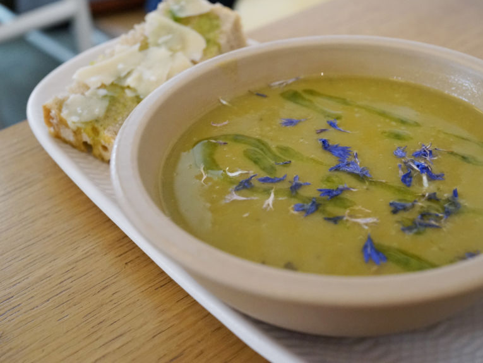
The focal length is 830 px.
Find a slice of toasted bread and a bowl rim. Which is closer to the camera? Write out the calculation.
Slice of toasted bread: at (139, 69), depth ≈ 41.1 cm
Bowl rim: at (353, 286), depth ≈ 25.6 cm
Comparison: 25.6 < 41.1
Answer: bowl rim
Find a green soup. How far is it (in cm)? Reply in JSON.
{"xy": [347, 177], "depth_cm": 33.0}
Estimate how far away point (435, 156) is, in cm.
34.4
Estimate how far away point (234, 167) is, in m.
0.338
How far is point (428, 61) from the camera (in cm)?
37.5
